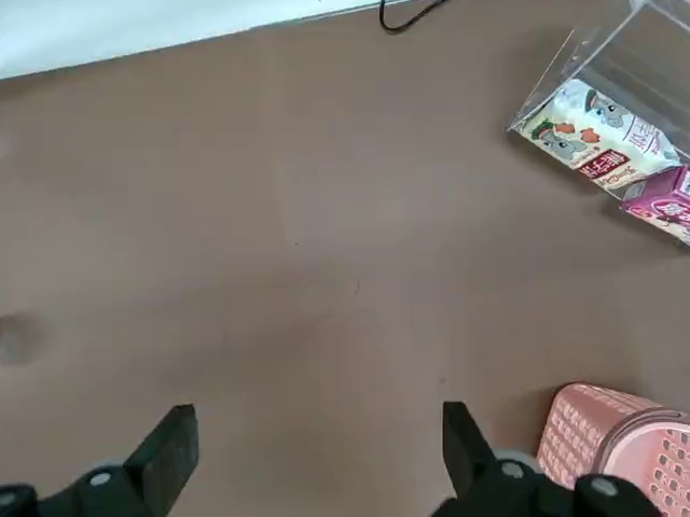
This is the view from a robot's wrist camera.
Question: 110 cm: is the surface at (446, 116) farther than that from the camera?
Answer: No

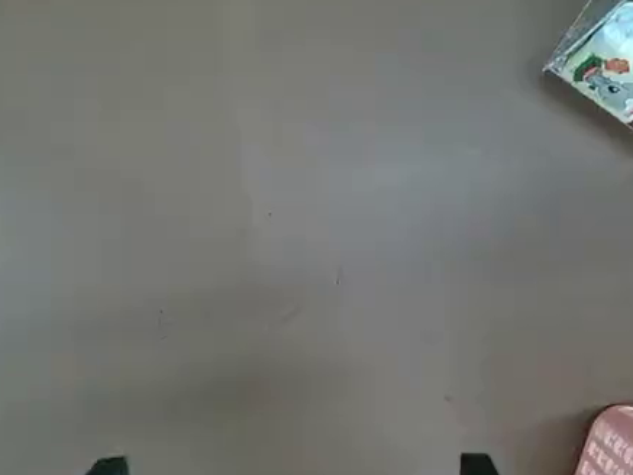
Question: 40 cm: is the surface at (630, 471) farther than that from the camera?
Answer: Yes

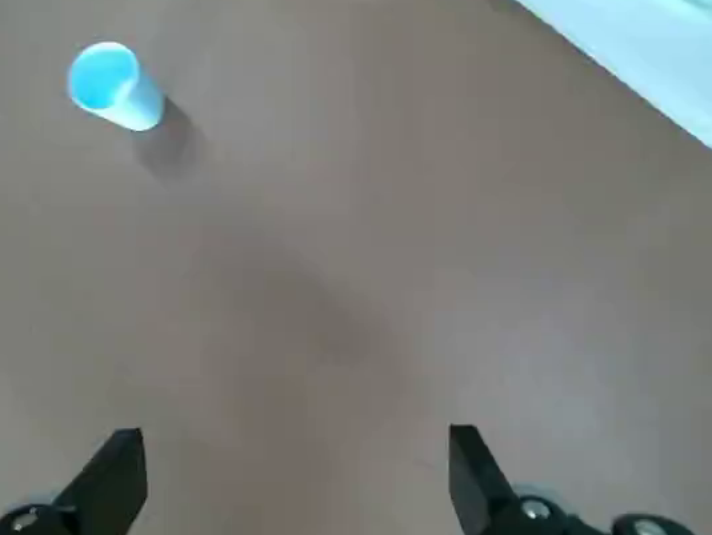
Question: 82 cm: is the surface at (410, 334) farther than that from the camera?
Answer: No

